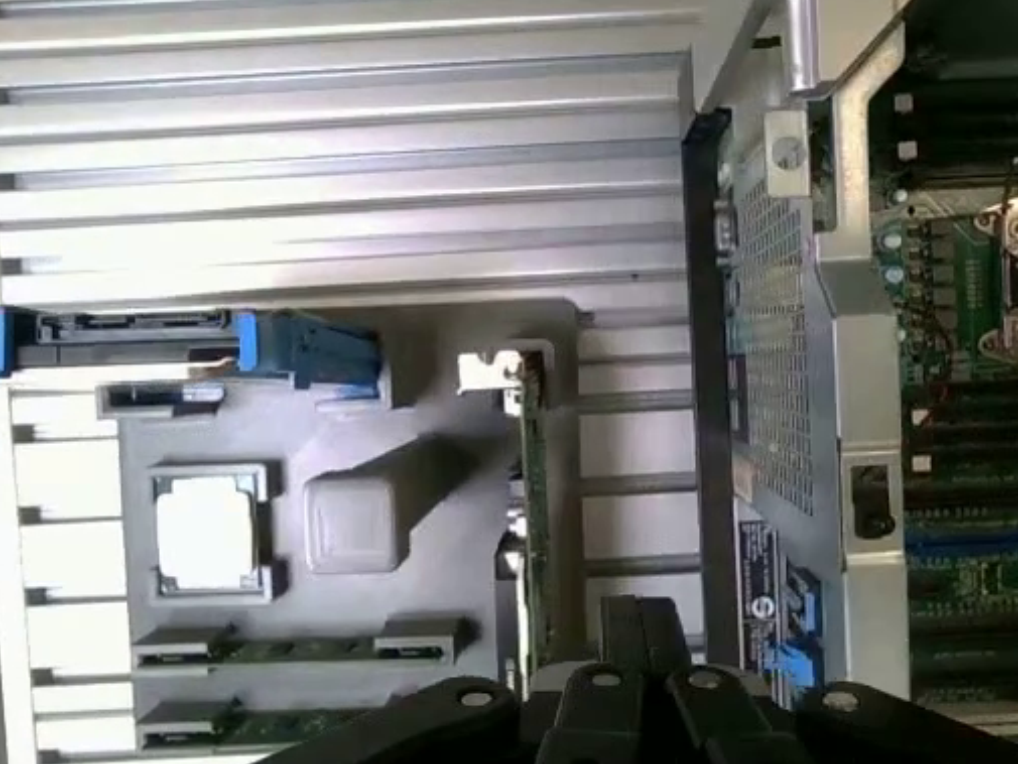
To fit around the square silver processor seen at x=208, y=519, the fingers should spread 0.05m.
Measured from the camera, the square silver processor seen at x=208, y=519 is 0.36m away.
